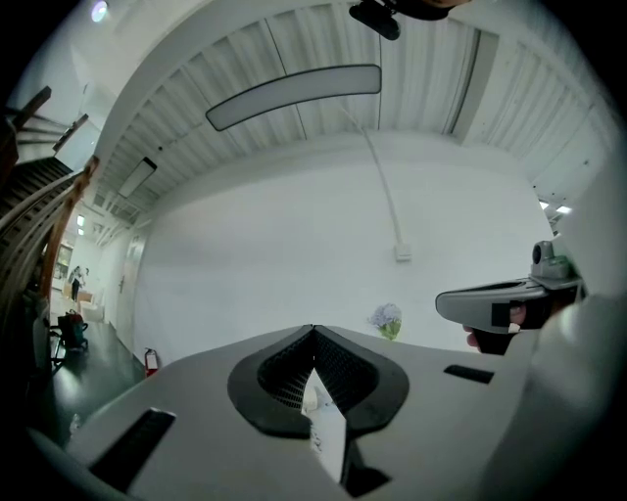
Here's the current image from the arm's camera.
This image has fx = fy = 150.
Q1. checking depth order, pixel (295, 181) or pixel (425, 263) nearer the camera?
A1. Pixel (425, 263)

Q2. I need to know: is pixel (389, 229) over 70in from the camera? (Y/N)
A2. N

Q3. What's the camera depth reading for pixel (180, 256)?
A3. Around 45.4in

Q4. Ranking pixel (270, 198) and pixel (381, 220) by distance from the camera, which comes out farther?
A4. Pixel (270, 198)

